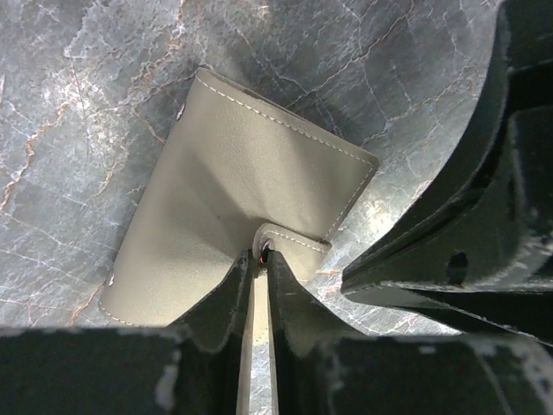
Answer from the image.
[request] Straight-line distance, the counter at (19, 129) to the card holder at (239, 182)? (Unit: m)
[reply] 0.075
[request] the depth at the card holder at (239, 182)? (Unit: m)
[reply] 0.136
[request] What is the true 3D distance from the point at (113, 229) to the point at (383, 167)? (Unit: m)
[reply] 0.116
